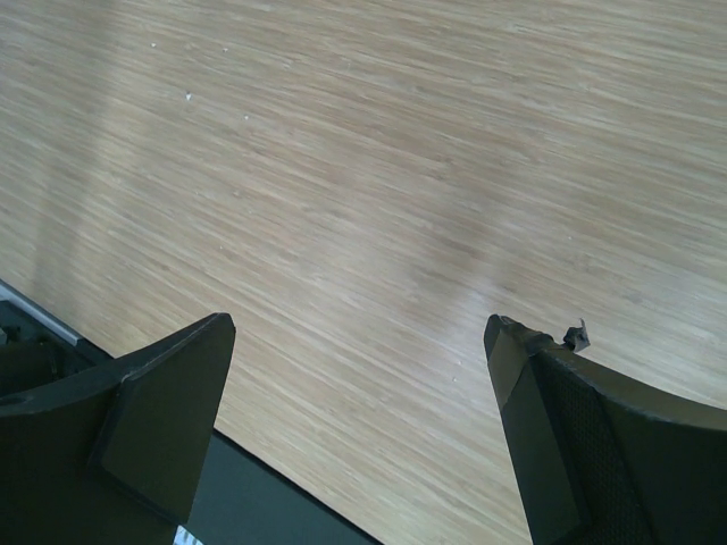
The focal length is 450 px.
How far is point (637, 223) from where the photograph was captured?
0.259 metres

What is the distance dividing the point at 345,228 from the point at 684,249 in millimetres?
214

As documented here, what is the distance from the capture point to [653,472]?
0.064 meters

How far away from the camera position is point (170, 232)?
0.401 meters

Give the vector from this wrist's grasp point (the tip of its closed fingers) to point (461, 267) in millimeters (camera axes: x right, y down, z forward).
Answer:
(68, -21, 152)

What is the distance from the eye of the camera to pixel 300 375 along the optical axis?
1.177ft

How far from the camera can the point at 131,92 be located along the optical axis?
0.408 meters

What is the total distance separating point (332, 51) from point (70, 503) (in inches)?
12.83

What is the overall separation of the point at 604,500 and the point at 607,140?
0.794ft

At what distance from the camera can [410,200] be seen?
312 millimetres

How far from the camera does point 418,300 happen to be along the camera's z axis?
31.5 cm

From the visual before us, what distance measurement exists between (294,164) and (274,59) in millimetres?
84

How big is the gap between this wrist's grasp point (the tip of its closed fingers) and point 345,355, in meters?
0.198

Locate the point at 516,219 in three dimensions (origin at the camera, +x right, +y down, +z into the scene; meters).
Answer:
(0.097, -0.034, 0.286)

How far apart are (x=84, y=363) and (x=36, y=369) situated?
0.043 meters

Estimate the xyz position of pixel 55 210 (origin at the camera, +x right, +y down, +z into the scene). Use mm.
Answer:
(-326, -64, 462)

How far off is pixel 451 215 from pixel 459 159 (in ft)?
0.122

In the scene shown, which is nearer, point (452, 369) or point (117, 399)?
point (117, 399)

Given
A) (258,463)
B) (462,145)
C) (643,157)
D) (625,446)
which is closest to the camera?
(625,446)

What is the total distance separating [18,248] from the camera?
1.610 feet

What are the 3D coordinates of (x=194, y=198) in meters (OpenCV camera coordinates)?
(-0.149, -0.065, 0.387)

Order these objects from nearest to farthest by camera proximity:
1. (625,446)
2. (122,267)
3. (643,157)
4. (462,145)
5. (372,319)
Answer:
(625,446) → (643,157) → (462,145) → (372,319) → (122,267)

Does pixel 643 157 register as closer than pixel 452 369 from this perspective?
Yes

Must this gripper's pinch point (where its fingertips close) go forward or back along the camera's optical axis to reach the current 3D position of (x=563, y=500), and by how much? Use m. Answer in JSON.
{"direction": "back", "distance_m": 0.056}

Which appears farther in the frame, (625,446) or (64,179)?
(64,179)

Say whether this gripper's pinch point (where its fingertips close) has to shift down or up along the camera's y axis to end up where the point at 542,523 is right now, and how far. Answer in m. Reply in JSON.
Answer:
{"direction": "down", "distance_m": 0.042}

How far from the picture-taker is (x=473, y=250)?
29.8 centimetres
